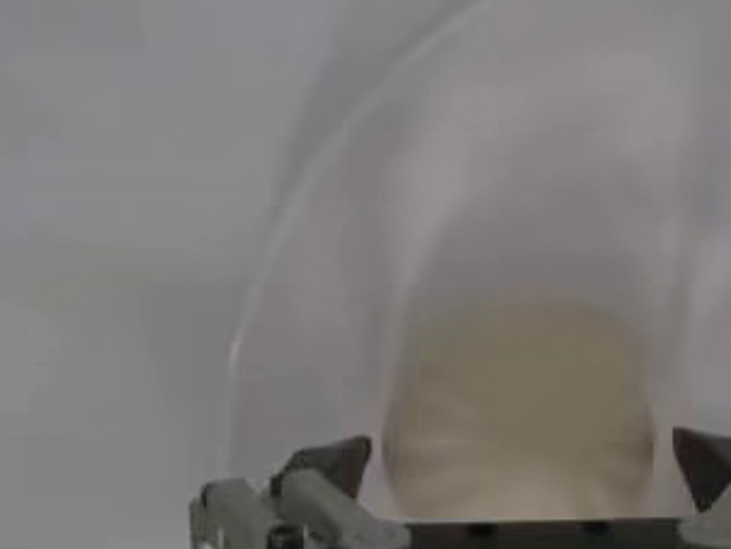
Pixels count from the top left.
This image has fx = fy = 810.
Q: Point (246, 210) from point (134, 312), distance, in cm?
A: My estimate is 4.8 centimeters.
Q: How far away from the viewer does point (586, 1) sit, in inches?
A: It's 9.0 inches away.
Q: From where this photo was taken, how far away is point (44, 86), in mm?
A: It's 276 millimeters away.
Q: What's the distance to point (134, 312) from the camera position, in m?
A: It's 0.270 meters away.
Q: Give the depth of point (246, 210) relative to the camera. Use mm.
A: 266 millimeters, roughly.
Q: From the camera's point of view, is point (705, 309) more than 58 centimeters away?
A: no
